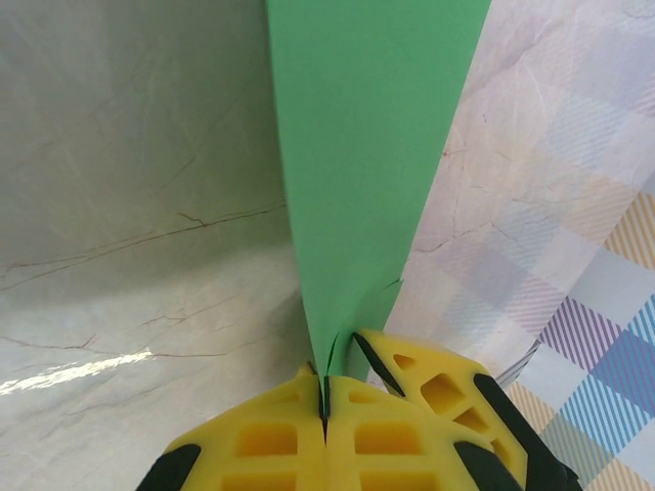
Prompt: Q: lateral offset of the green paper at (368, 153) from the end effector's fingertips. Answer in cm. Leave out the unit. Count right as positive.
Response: +1.3

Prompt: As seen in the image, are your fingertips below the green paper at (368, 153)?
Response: yes

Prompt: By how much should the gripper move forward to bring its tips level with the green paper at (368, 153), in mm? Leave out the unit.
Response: 48

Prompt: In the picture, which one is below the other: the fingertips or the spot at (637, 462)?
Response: the spot at (637, 462)

